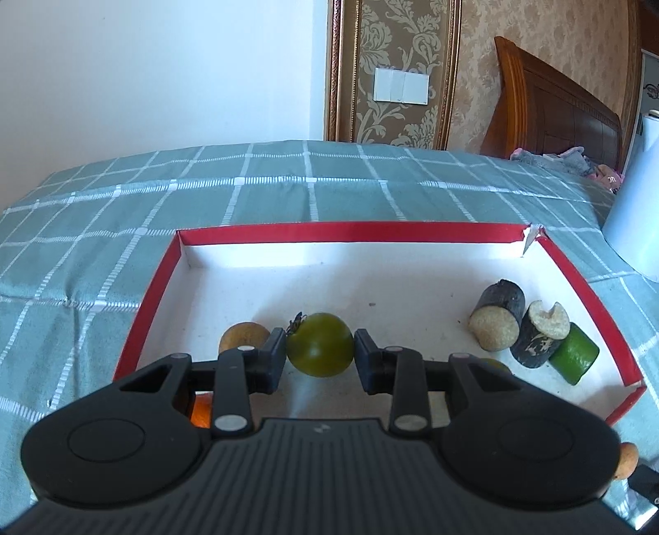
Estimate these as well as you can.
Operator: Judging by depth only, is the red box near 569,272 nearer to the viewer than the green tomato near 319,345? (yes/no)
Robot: no
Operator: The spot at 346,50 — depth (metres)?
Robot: 0.582 m
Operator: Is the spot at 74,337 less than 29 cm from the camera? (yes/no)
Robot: yes
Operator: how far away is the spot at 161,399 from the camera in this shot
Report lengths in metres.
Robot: 0.064 m
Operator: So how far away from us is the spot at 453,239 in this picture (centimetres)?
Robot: 23.9 cm
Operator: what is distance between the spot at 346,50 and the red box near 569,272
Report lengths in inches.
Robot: 25.2 in
